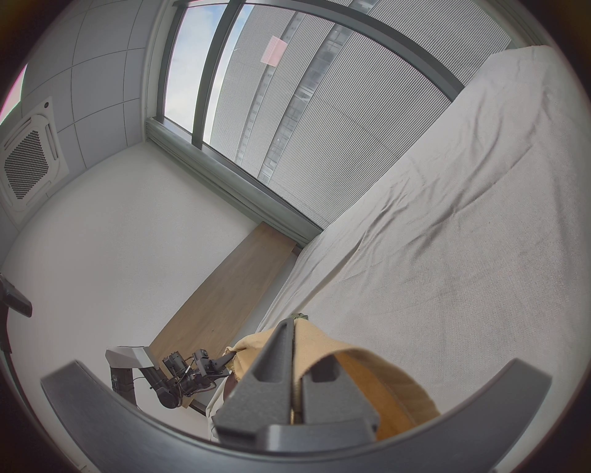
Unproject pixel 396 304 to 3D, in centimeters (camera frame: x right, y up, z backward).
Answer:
(18.1, -12.0, -24.1)

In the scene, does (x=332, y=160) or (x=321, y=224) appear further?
(x=321, y=224)

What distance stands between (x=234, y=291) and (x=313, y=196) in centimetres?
94.1

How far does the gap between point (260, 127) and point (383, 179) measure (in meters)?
0.986

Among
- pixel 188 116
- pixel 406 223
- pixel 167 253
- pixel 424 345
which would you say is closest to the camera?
pixel 424 345

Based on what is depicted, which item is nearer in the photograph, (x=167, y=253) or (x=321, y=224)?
(x=167, y=253)

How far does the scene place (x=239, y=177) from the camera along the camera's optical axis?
1308 mm

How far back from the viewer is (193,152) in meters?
1.272

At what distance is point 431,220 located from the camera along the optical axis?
27.8cm

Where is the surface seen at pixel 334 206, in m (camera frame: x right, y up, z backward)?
(0.317, 0.241, -1.234)

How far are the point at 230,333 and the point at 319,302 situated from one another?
0.724 meters

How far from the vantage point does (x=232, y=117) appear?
113.0cm

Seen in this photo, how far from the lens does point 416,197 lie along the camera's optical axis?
37.5 cm

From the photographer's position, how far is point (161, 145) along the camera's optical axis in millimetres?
1337

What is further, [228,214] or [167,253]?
[228,214]

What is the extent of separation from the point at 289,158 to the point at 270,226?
637mm

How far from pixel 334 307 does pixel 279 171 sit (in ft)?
3.830

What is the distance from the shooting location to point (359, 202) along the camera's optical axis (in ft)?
2.917

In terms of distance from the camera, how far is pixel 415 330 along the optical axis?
0.175 m

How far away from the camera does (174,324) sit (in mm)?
767

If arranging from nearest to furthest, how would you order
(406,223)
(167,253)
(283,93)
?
(406,223), (283,93), (167,253)

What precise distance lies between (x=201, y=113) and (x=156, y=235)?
119.5 cm

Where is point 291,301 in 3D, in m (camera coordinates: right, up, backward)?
(-0.013, -0.321, -0.764)
